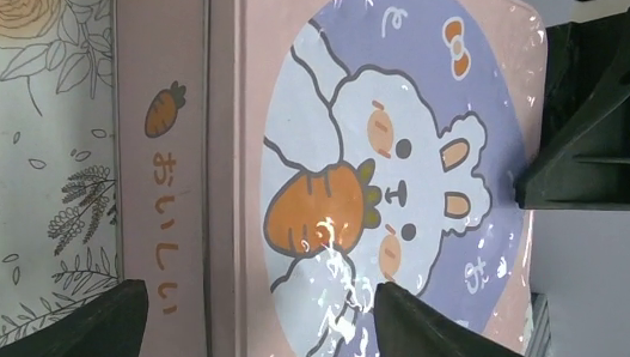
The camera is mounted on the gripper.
**Question:** From where the camera stands, is pixel (x=450, y=30) or pixel (x=502, y=227) closer? Answer in a sentence.
**Answer:** Pixel (x=450, y=30) sits closer.

**Question:** Say the depth of pixel (x=468, y=297). Tell me briefly.
**Answer:** Depth: 223 millimeters.

**Question:** I want to know how far pixel (x=612, y=307) is from the camera. Tell me briefly.
**Answer:** 718 millimeters, roughly.

**Question:** What's the camera depth reading for pixel (x=569, y=77)? Tell me briefly.
**Answer:** Around 291 millimeters.

**Question:** Say which is more distant from the camera: pixel (x=293, y=314) or pixel (x=389, y=270). Answer in a sentence.
**Answer:** Pixel (x=389, y=270) is the more distant one.

**Question:** How far from pixel (x=468, y=297) is pixel (x=450, y=30)? Tell me briefly.
**Answer:** 109 millimeters

